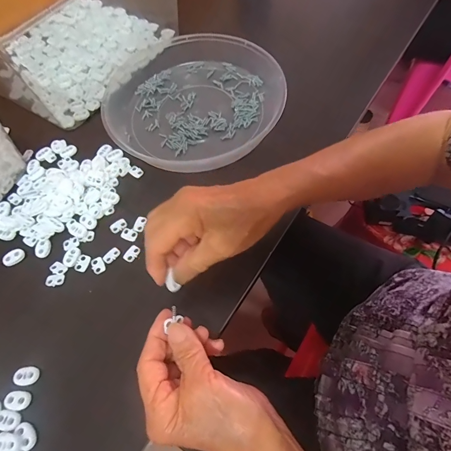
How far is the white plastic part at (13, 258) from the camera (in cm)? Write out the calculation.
Opposite edges: (2, 263), (24, 251)
Actual span ≈ 2.8 cm
Apparent span = √((24 − 2)² + (263 − 251)²) = 25 px
Focal length ≈ 320 px
Depth = focal length × actual span / apparent span = 320 × 2.8 / 25 = 35.8 cm
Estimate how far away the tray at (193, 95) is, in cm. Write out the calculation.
Opposite edges: (101, 104), (285, 104)
Actual span ≈ 24.8 cm
Apparent span = 285 − 101 = 184 px
Depth = focal length × actual span / apparent span = 320 × 24.8 / 184 = 43.1 cm
